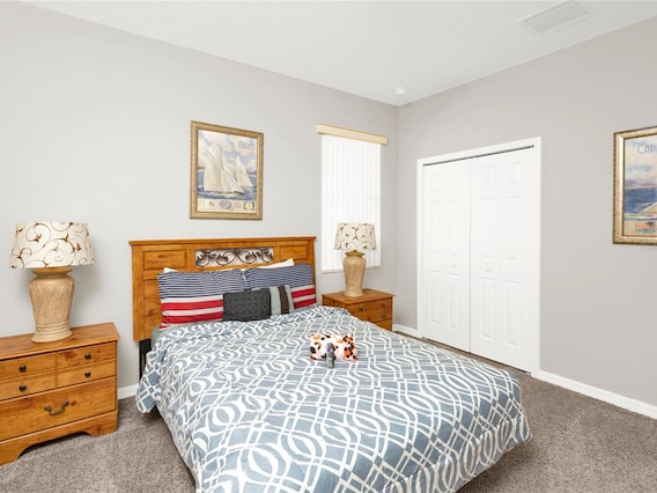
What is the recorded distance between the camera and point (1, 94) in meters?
2.31

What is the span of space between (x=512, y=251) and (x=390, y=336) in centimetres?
172

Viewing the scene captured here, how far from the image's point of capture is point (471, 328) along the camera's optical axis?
389 centimetres

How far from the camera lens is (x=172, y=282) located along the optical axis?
264 centimetres

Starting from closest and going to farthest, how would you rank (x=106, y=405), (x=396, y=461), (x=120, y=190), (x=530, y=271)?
(x=396, y=461) → (x=106, y=405) → (x=120, y=190) → (x=530, y=271)

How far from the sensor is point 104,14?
8.27 feet

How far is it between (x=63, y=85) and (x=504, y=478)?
361 centimetres

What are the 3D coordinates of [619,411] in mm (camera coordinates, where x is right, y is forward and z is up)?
(2068, 2770, -1175)

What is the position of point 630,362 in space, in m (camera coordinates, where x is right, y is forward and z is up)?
(2.20, 2.84, -0.85)

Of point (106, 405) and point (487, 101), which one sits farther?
point (487, 101)

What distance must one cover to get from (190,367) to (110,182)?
1619 mm

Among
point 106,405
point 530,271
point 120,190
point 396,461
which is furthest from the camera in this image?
point 530,271

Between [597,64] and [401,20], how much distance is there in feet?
5.19

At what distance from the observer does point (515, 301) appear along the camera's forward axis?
352cm

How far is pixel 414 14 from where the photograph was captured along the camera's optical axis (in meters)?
2.60

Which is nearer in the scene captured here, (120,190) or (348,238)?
(120,190)

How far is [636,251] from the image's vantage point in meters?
2.79

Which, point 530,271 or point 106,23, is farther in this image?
point 530,271

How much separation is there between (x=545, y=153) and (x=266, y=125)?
245 cm

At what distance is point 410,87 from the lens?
3.90 metres

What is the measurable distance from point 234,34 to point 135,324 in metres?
2.33

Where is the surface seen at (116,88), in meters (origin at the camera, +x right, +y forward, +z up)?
(-1.57, 2.70, 1.16)

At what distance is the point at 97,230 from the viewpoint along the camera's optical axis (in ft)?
8.69
